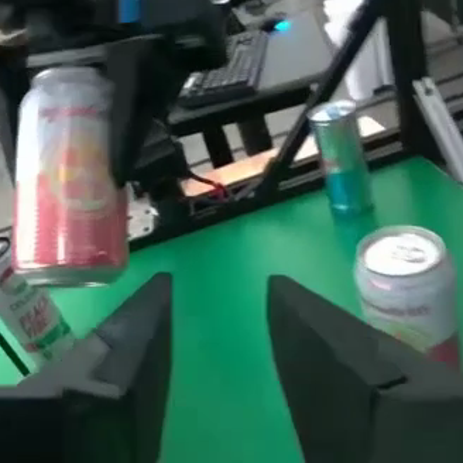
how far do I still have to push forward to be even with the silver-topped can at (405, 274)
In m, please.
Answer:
0.171 meters
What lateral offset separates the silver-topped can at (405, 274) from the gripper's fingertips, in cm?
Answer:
right by 13.8 centimeters
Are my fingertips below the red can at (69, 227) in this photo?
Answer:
yes
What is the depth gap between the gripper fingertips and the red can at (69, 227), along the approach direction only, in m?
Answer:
0.122 meters
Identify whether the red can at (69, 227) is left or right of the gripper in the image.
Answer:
left
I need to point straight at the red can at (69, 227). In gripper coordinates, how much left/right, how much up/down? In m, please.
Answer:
left by 0.067 meters, down by 0.032 meters
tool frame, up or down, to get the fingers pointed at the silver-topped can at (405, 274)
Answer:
down
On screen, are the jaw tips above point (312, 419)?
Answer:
yes
